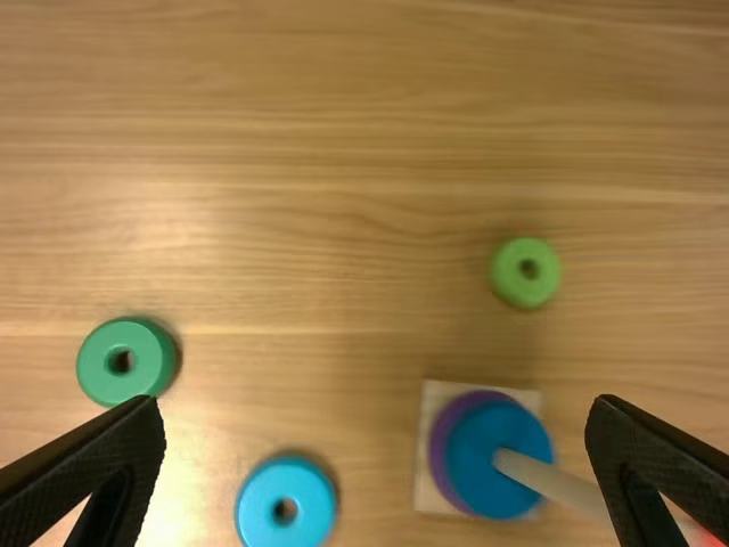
**Question:** how far away is the spot at pixel column 296, row 331 from the camera in this shot
Write numbers in words.
**Answer:** thirty-two centimetres

**Question:** Report the depth value at the spot at pixel column 161, row 225. Write numbers in words.
**Answer:** thirty-two centimetres

**Question:** If I'm looking through this camera, how far away is the spot at pixel column 263, row 192? Write numbers in words.
**Answer:** thirty-three centimetres

**Question:** farther from camera: the spot at pixel column 376, row 514 or the spot at pixel column 592, row 185?
**Answer:** the spot at pixel column 592, row 185

